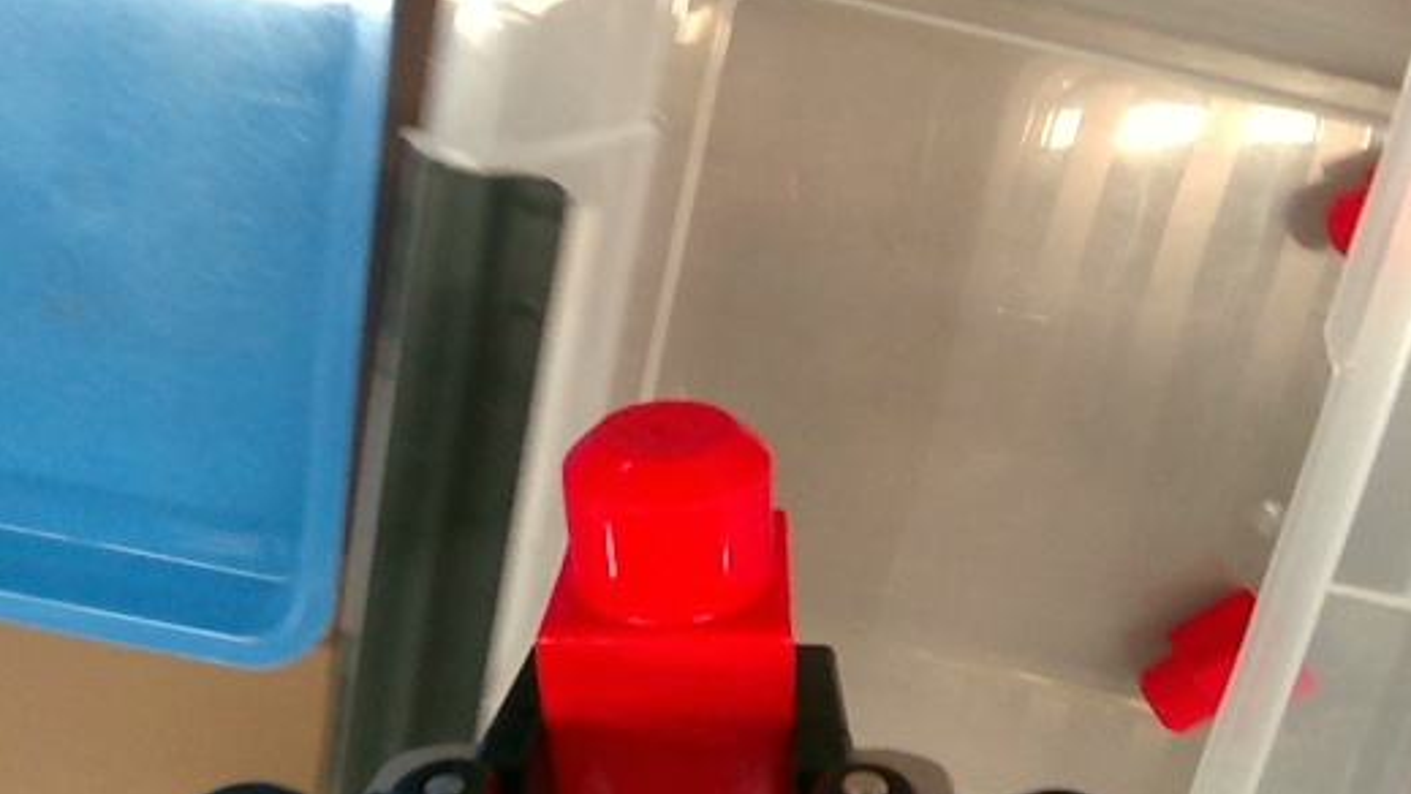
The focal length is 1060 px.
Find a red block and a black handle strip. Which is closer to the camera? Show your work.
Red block: pixel (662, 634), depth ≈ 12.7 cm
Black handle strip: pixel (439, 504), depth ≈ 23.6 cm
Compare the depths: 12.7 < 23.6
Closer to the camera: red block
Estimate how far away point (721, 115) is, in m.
0.380
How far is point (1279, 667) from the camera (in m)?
0.258
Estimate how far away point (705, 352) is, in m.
0.402
